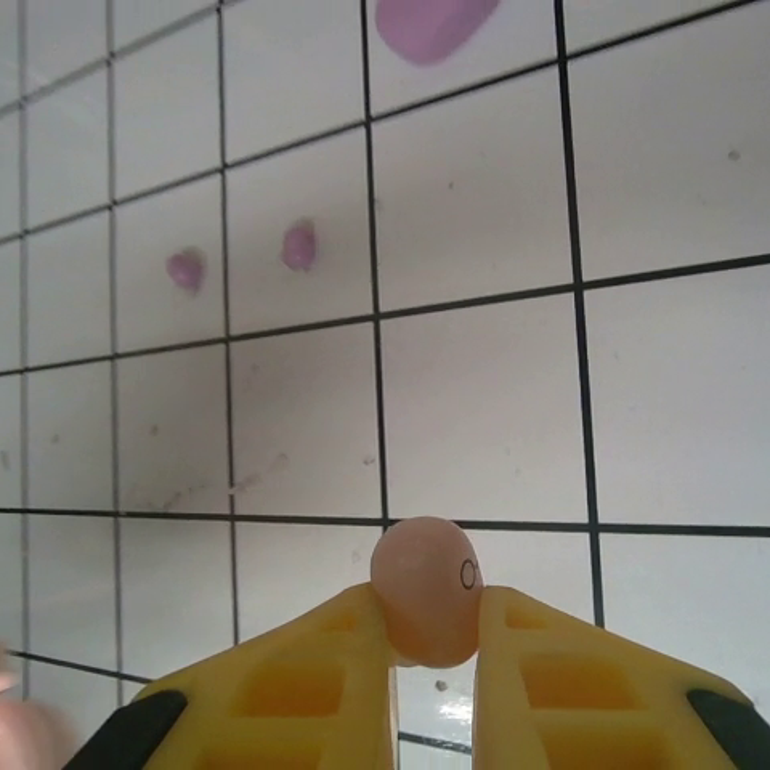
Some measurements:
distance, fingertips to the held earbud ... 13 mm.
